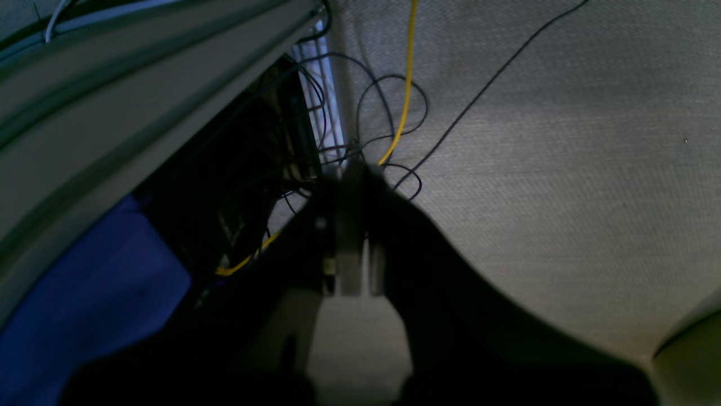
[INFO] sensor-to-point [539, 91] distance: 58 centimetres
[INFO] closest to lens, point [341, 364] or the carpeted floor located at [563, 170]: the carpeted floor located at [563, 170]
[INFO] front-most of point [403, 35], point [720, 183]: point [403, 35]
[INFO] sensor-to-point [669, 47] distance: 52 centimetres
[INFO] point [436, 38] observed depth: 53 centimetres
